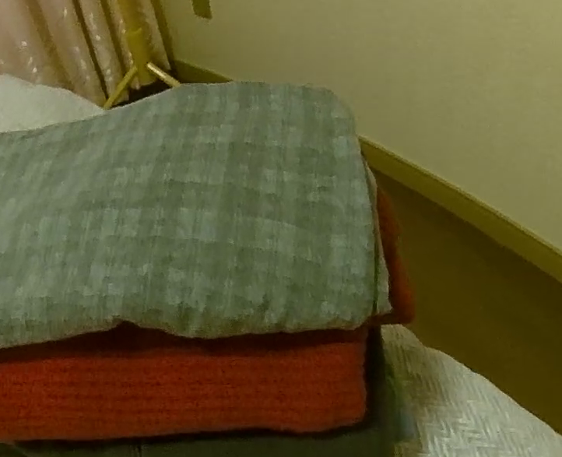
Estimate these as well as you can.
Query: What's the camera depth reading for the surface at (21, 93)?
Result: 909 millimetres
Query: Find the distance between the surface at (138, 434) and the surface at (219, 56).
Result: 1628 millimetres
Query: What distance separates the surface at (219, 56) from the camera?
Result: 1783 millimetres
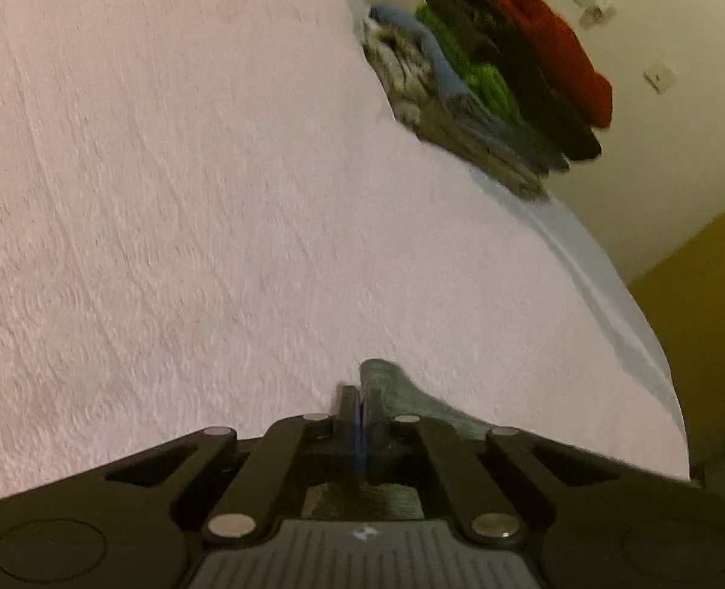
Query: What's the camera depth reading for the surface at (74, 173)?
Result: 191 millimetres
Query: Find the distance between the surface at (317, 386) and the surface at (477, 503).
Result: 155 millimetres
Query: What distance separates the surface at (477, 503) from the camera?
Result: 65 millimetres
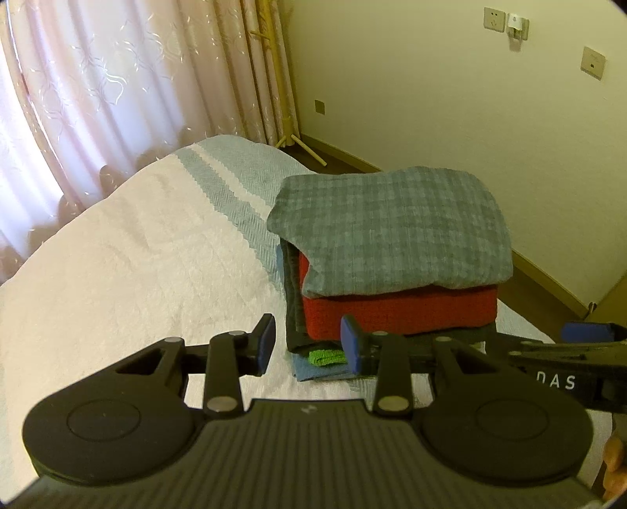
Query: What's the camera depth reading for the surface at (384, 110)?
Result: 1197 millimetres
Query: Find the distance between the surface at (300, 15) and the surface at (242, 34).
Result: 310 millimetres
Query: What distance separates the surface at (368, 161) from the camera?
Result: 1503 millimetres
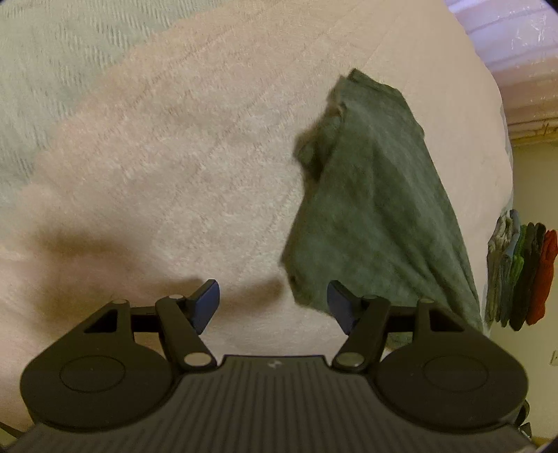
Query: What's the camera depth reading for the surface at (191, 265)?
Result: 192 millimetres
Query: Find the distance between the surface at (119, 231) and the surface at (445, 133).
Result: 529 millimetres
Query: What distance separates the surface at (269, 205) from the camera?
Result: 222 millimetres
